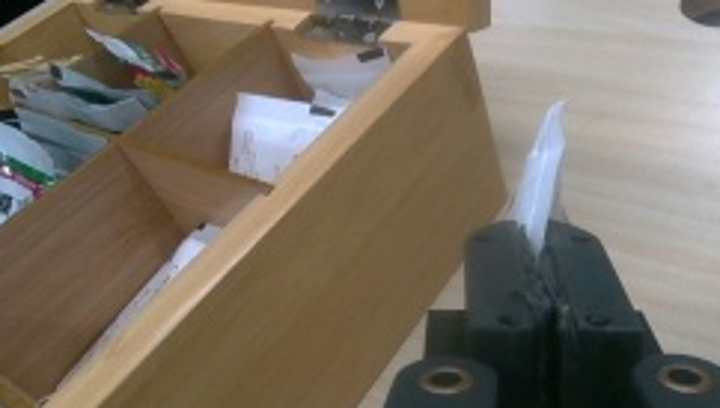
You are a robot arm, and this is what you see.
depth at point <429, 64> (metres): 0.189
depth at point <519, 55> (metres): 0.314
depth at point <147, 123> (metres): 0.217
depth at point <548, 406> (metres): 0.078
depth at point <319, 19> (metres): 0.235
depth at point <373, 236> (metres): 0.188
